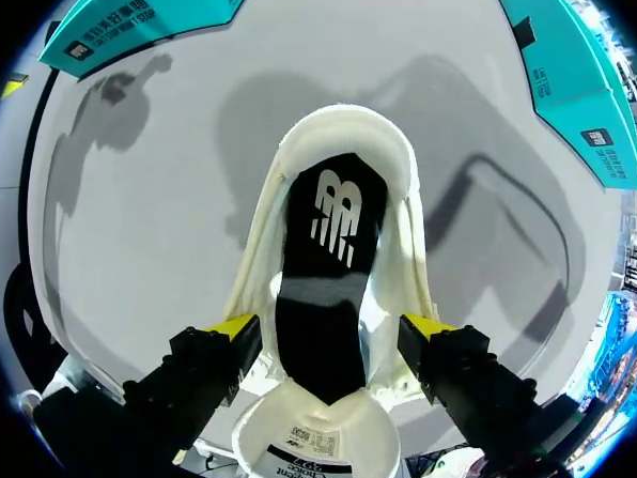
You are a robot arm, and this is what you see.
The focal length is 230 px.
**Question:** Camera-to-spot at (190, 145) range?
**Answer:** 0.176 metres

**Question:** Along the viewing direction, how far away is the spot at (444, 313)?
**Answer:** 0.199 metres

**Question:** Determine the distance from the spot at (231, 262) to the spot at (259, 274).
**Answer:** 0.097 metres

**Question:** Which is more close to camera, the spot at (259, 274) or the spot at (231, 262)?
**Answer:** the spot at (259, 274)

